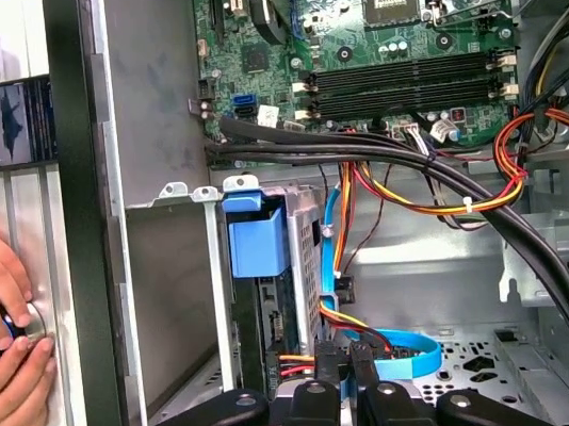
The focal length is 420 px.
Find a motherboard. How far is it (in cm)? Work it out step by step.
Pixel: (379, 33)
Edge pixels: (197, 39), (514, 39)
Apparent size = 514 − 197 = 317 px
Actual size ≈ 24.3 cm
Depth = focal length × actual size ÷ apparent size = 420 × 24.3 ÷ 317 = 32.2 cm
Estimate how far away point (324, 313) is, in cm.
25.0
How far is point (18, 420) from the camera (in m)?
0.37
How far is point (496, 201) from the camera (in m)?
0.23
